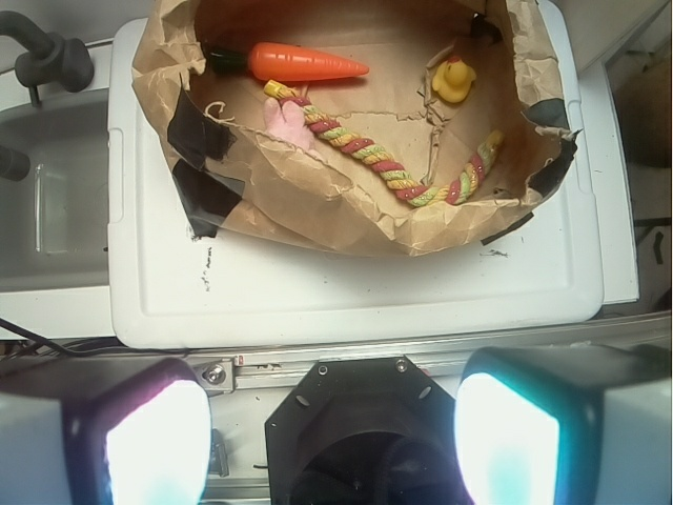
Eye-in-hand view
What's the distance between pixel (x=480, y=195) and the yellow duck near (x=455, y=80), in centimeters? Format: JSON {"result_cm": 9.4}
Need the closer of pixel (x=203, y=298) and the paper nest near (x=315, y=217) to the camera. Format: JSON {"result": "paper nest near (x=315, y=217)"}
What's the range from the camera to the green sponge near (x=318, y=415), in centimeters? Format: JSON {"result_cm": null}
